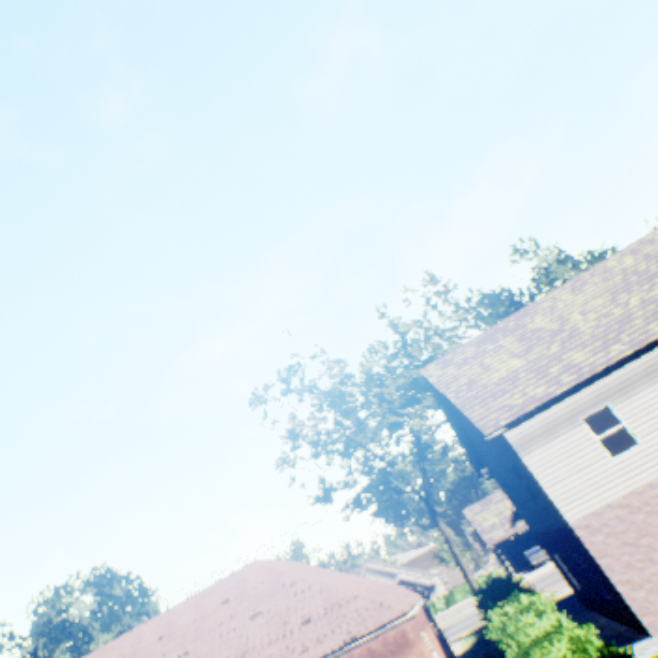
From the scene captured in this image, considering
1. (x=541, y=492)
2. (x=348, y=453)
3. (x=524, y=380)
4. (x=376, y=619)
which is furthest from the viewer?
(x=348, y=453)

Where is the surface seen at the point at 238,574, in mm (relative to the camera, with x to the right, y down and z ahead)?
(-3996, 10770, 25087)

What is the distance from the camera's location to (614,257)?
2710cm

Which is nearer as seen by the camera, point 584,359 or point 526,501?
point 584,359

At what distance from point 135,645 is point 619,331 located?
73.9ft

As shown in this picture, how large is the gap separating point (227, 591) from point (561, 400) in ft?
49.4

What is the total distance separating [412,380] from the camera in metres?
37.4

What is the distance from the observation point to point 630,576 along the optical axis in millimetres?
18616

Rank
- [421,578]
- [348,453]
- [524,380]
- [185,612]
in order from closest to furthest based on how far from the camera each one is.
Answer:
[524,380]
[185,612]
[348,453]
[421,578]

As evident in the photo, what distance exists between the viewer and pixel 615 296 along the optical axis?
24.2 meters

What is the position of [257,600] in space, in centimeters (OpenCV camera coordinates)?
(-290, 1085, 2289)

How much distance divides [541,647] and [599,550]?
25.9 ft

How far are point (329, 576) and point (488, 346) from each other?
11.7 meters

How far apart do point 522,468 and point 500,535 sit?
45337mm

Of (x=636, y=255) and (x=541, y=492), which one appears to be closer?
(x=541, y=492)

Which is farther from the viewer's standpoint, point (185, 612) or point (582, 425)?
point (185, 612)

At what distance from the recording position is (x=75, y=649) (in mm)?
32966

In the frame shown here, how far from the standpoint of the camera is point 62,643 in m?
32.9

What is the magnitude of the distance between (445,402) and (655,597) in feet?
37.0

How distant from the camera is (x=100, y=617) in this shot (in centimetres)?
3422

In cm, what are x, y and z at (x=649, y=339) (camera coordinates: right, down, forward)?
(967, 45, 2070)

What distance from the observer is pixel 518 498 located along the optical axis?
85.1ft

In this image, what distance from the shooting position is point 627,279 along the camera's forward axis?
24.9 meters
